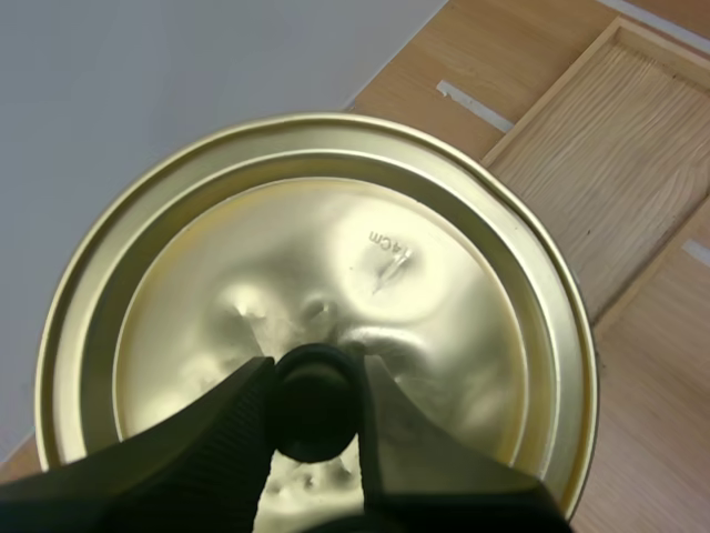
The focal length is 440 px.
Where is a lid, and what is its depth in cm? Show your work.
Pixel: (346, 232)
Edges: (63, 278), (588, 326)
Apparent size = √((588 − 63)² + (326 − 278)²) = 527 px
Real size ≈ 16.3 cm
Distance from the camera = focal length × real size / apparent size = 440 × 16.3 / 527 = 13.6 cm
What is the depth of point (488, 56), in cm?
41.9
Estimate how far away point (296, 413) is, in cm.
11.5
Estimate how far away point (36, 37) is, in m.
0.204
